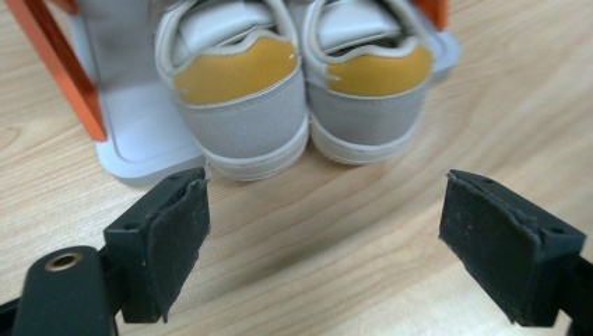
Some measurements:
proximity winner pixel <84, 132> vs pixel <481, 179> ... pixel <481, 179>
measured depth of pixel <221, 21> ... 12.5 cm
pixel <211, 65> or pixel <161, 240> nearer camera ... pixel <161, 240>
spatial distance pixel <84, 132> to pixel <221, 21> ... 12.1 cm
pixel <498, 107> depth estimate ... 20.6 cm
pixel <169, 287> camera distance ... 7.5 cm
